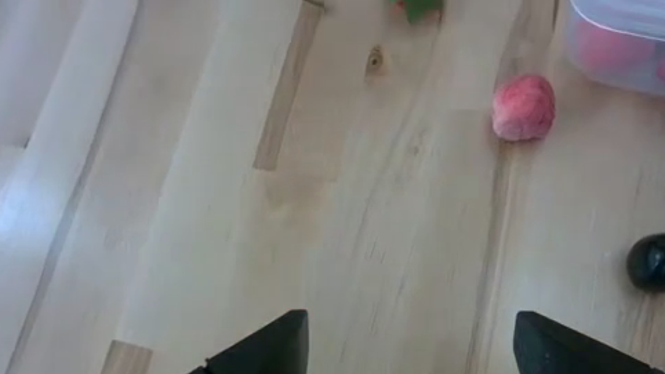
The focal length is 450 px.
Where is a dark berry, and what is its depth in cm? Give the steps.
Location: (661, 261)
Opposite edges: (662, 233), (662, 291)
Size in the image = 291 − 233 = 58 px
True size ≈ 2.3 cm
Distance from the camera = focal length × true size / size in the image = 450 × 2.3 / 58 = 17.8 cm
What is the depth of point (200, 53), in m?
0.241
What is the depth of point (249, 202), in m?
0.219
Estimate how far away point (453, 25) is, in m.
0.226
